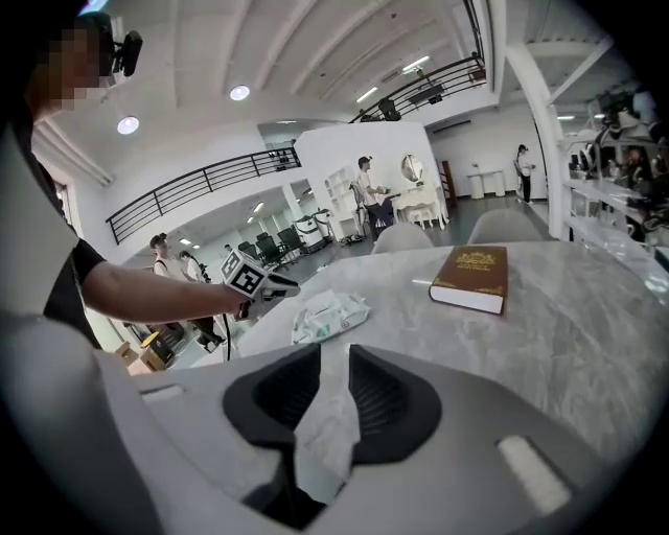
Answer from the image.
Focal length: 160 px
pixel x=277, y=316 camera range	57 cm
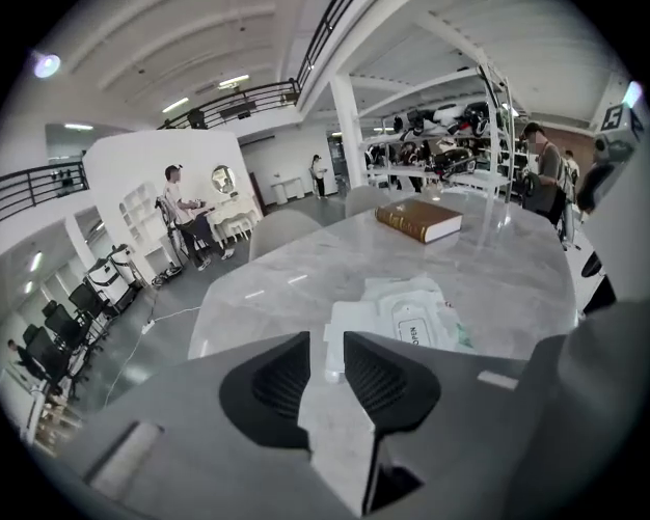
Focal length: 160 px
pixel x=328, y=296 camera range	29 cm
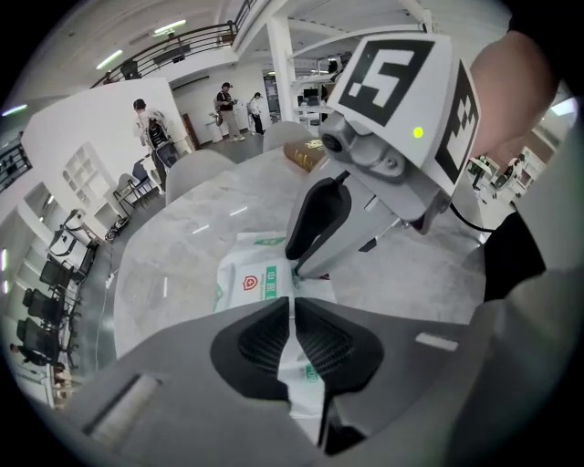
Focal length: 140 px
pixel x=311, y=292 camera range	12 cm
